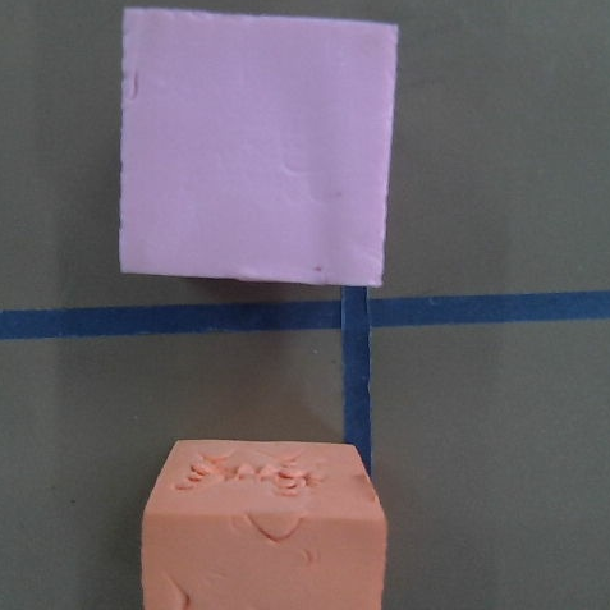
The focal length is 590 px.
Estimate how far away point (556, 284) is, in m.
0.20
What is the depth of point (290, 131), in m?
0.14
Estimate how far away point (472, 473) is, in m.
0.21
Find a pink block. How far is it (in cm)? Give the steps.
Position in the image: (256, 136)
Opposite edges: (122, 139), (389, 155)
Span in pixels = sqrt((389 - 122)^2 + (155 - 139)^2) = 267 px
Real span: about 6.2 cm
Distance from the camera = focal length * real span / span in pixels = 590 * 6.2 / 267 = 13.7 cm
